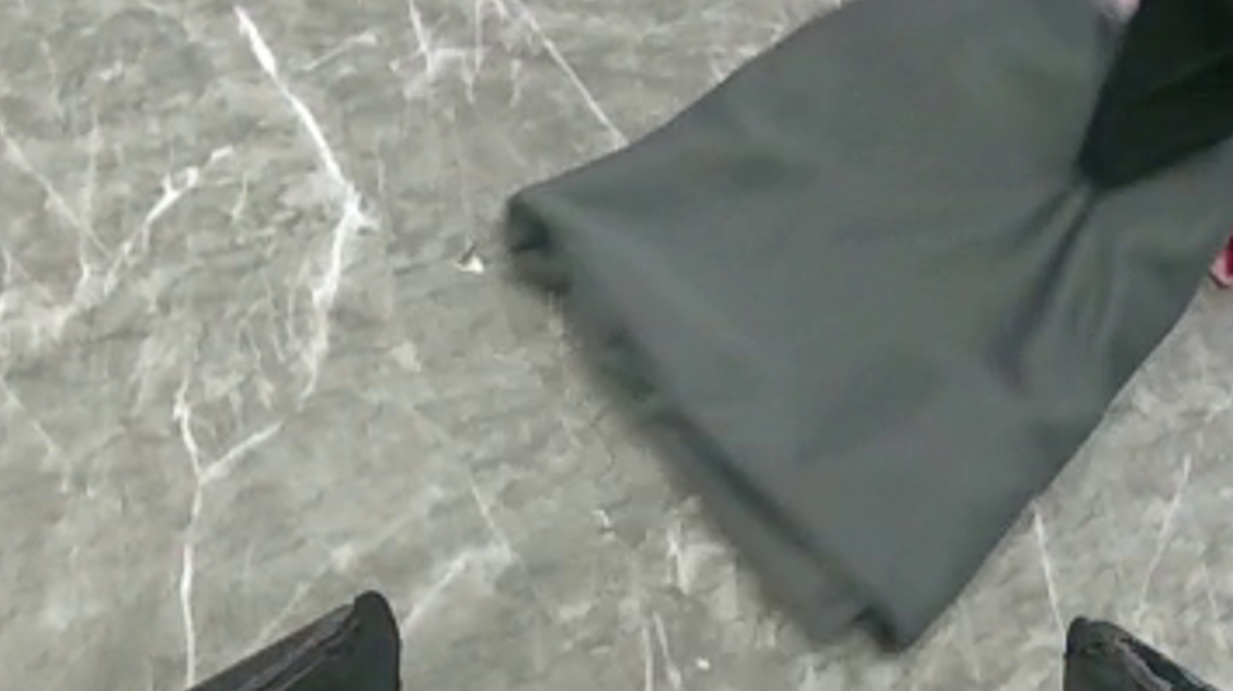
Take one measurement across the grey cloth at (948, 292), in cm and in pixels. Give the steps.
Real size ≈ 20.3 cm
Opposite edges: (761, 57), (1075, 450)
Size in the image = √((1075 - 761)² + (450 - 57)²) = 503 px
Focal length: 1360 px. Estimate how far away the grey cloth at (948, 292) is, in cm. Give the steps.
Depth = focal length × real size / size in the image = 1360 × 20.3 / 503 = 54.9 cm
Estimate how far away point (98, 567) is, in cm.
36.3
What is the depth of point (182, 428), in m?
0.393
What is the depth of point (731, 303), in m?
0.483
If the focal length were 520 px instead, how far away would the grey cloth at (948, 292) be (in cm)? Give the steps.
Depth = focal length × real size / size in the image = 520 × 20.3 / 503 = 21.0 cm
